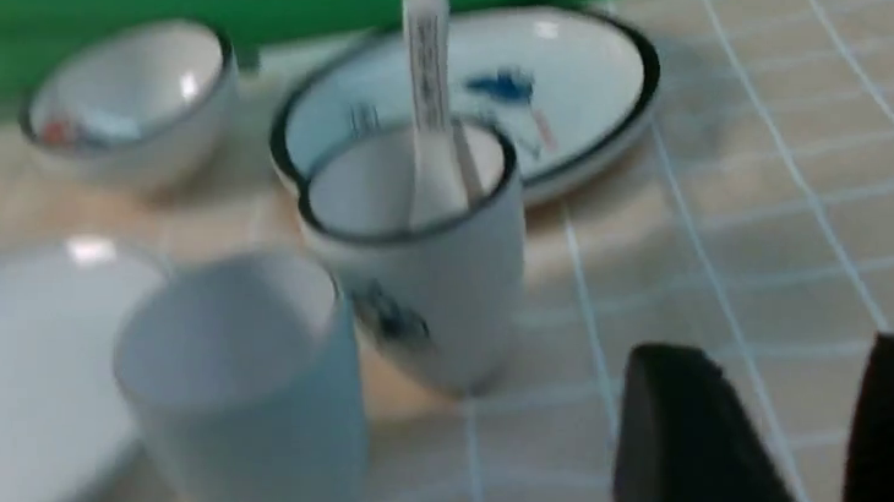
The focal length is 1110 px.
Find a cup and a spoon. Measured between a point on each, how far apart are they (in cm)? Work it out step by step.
Cup: at (238, 369), depth ≈ 37.2 cm
Spoon: at (445, 191), depth ≈ 40.7 cm
Gap in the image plane ≈ 9.2 cm
Depth gap = 40.7 - 37.2 = 3.5 cm
Total distance = sqrt(gap in the image plane^2 + depth gap^2) = sqrt(9.2^2 + 3.5^2) = 9.8 cm
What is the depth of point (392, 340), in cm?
38.2
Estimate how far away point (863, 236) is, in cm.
42.0
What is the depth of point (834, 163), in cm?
46.4
